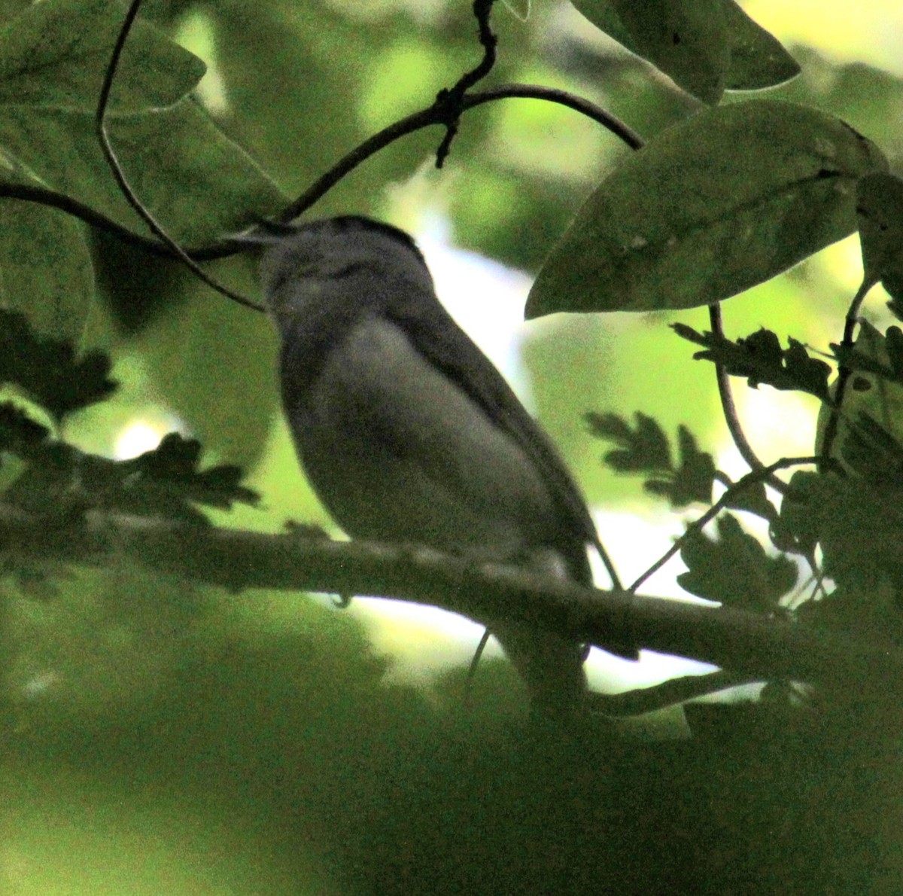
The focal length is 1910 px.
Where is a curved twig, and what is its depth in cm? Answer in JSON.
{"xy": [436, 117], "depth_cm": 34.9}
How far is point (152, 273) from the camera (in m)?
0.373
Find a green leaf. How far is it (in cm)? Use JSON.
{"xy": [708, 211], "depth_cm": 31.7}
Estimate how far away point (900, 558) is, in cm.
24.1
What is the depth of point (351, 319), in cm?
50.8
